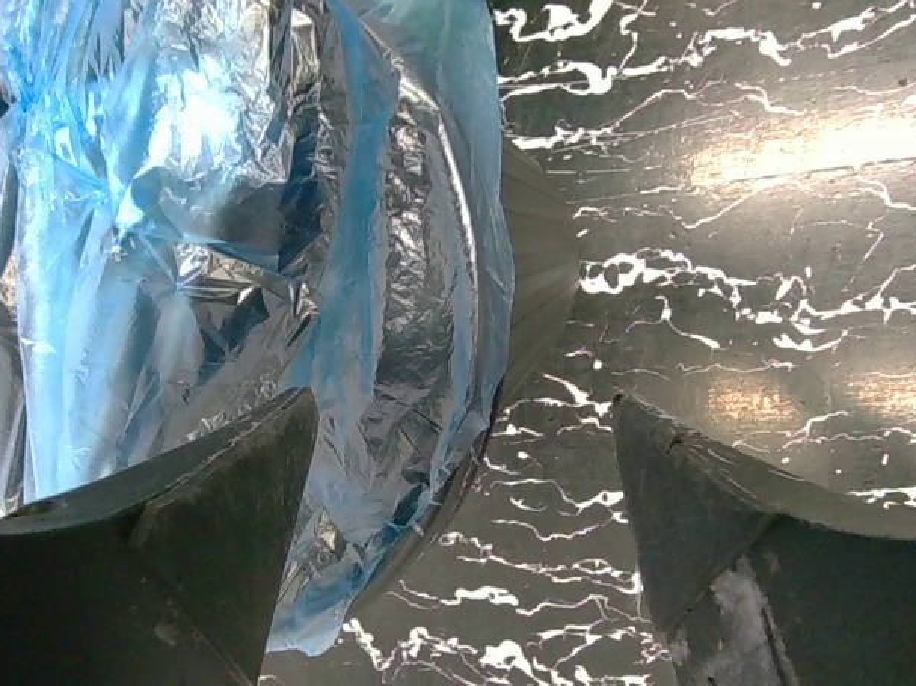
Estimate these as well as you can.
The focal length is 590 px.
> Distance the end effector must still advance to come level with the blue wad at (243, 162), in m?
Around 0.057 metres.
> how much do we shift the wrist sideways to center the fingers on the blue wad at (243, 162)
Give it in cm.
Left: 6.0 centimetres.
